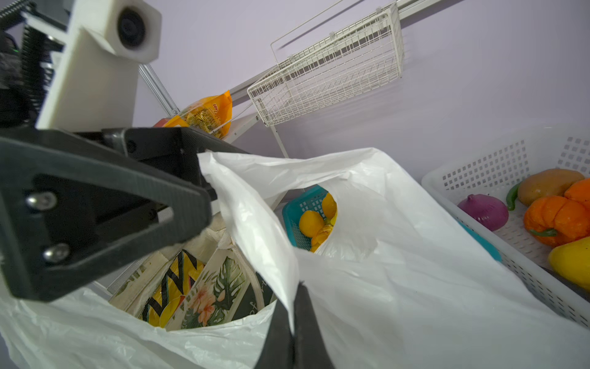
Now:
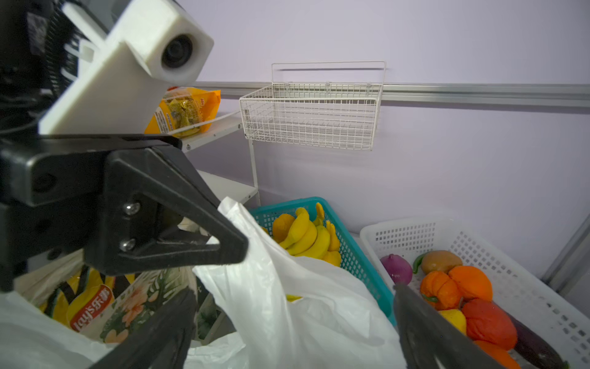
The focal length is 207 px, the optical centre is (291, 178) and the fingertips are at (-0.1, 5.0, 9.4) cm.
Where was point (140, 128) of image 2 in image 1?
[130, 121]
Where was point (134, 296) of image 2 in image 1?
[201, 297]
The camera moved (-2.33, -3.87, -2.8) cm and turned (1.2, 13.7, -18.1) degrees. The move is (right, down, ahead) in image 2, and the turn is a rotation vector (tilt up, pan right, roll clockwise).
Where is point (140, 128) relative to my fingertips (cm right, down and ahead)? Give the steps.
Match in image 1: (130, 121)
Lens distortion: small
With the camera's turn undone = (130, 121) rotated by (-1.2, -13.7, 18.1) degrees = (68, 45)
Disparity in y = 45 - 128 = -83 px
Pixels from centre = 45 - 178 = -133 px
Depth = (focal length * move down - pixels from centre * move ahead) / disparity = (207 * (-3.87) - (-133) * (-2.8)) / (-83) = (-801.09 - 372.4) / (-83) = -1173.49 / (-83) = 14.1 cm
Right of the camera: about -10.3 cm
Down from the camera: about -3.1 cm
Offset = (right, down, depth) - fingertips = (-10.3, -3.1, 14.1) - (-0.1, 5.0, 9.4) = (-10.2, -8.1, 4.7) cm
Is that point where the fingertips would close? no
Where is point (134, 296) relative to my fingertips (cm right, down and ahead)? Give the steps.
Match in image 1: (201, 297)
Lens distortion: small, but non-square pixels can throw off triangulation
Estimated depth: about 25.3 cm
Right of the camera: about -19.2 cm
Down from the camera: about 13.5 cm
Offset = (right, down, depth) - fingertips = (-19.2, 13.5, 25.3) - (-0.1, 5.0, 9.4) = (-19.1, 8.5, 15.9) cm
Is that point where the fingertips would close? no
